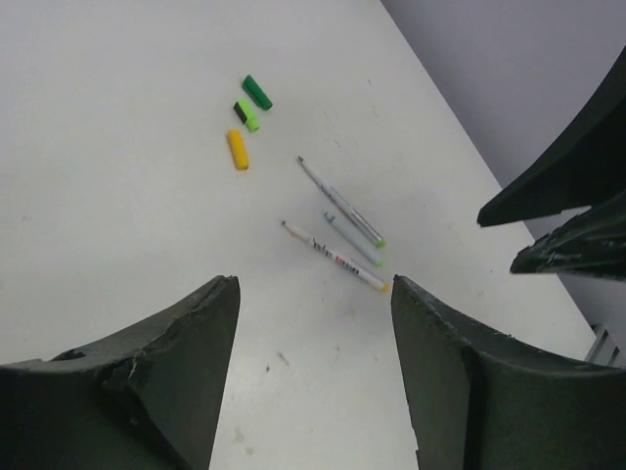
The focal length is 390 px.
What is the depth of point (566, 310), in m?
0.57
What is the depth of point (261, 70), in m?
0.45
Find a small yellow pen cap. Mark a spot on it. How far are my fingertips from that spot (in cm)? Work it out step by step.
Where the fingertips would meet: pixel (313, 285), depth ≈ 14.9 cm
Small yellow pen cap: pixel (236, 141), depth ≈ 37.7 cm
Ahead = object depth − fingertip depth = 37.7 − 14.9 = 22.8 cm
Right of the fingertips ≈ -7.6 cm
Down from the fingertips ≈ -11.4 cm
Distance = √(ahead² + right² + down²) = √(22.8² + (-7.6)² + (-11.4)²) = 26.6 cm
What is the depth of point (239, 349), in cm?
30.6
